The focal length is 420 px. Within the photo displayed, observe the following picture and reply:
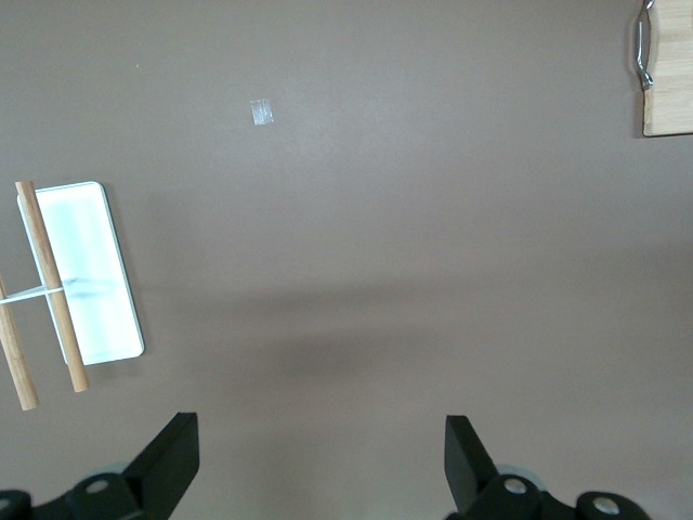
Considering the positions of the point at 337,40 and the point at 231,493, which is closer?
the point at 337,40

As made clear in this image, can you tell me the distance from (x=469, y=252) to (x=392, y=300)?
126 mm

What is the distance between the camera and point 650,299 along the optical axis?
611mm

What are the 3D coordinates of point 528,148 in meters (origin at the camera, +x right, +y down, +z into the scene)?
(0.242, -0.157, 0.565)

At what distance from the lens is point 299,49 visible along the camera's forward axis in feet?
1.740

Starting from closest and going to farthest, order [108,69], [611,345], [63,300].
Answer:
[63,300] → [108,69] → [611,345]

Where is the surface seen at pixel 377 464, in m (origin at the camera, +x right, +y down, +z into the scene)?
(0.042, 0.305, 0.638)

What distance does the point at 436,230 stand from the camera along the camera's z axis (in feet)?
1.900

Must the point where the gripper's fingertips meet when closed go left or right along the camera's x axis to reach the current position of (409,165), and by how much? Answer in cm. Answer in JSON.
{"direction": "right", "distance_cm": 9.1}

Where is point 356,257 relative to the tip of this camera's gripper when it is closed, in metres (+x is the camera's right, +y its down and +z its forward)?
(0.020, -0.072, 0.417)

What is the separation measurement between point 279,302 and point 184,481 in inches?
17.77

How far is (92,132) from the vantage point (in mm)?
536

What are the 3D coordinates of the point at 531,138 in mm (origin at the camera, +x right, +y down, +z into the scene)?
(244, -171, 563)

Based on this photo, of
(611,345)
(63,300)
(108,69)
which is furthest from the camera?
(611,345)

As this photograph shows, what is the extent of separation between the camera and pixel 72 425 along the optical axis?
604 mm

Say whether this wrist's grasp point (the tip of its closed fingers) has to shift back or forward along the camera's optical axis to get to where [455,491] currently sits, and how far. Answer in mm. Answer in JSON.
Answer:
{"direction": "back", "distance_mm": 31}

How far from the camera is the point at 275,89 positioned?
1.764ft

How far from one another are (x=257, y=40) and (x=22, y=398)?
0.497m

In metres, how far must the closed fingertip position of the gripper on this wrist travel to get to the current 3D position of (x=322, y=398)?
0.471

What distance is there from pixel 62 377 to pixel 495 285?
62.9 centimetres

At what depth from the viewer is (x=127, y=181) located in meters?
0.549

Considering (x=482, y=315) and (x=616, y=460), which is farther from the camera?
(x=616, y=460)

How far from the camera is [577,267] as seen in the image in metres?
0.598

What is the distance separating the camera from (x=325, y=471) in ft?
2.088

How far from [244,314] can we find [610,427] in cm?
58.4

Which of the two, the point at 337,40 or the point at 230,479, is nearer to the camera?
the point at 337,40

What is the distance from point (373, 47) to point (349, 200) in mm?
198
